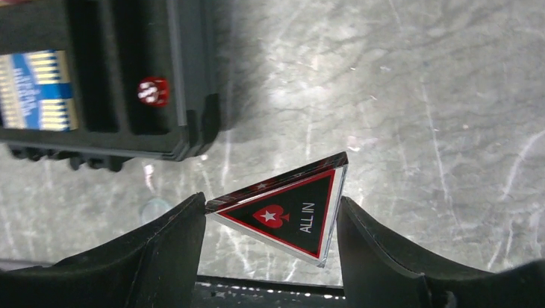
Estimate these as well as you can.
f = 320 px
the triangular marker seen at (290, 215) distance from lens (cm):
15
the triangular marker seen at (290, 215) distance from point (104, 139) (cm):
19
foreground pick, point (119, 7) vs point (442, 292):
point (442, 292)
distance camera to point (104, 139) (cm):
27
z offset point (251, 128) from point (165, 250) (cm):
18
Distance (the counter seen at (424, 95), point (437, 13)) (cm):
5
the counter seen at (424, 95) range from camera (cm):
21
